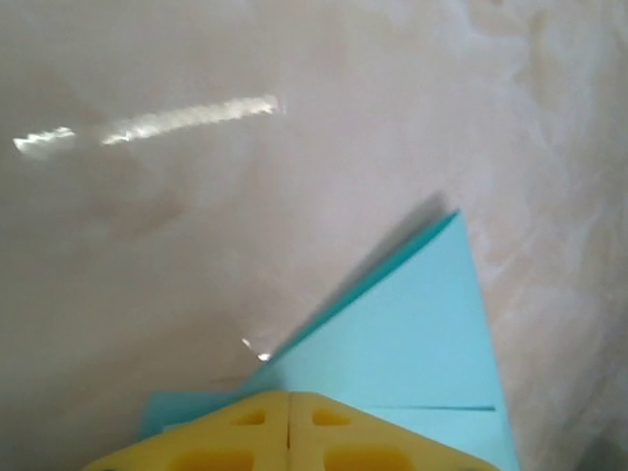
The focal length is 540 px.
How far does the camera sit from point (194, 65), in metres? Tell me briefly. Around 0.073 m.
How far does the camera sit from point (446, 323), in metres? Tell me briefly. Around 0.121 m.
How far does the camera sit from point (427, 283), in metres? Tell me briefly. Around 0.113 m.
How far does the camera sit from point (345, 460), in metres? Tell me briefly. Around 0.072 m.
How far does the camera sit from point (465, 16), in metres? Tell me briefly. Around 0.109 m.
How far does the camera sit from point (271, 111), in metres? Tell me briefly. Around 0.083 m.
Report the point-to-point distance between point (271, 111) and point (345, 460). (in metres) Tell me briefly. Roughly 0.052 m.
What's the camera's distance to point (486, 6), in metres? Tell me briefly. Approximately 0.113 m.
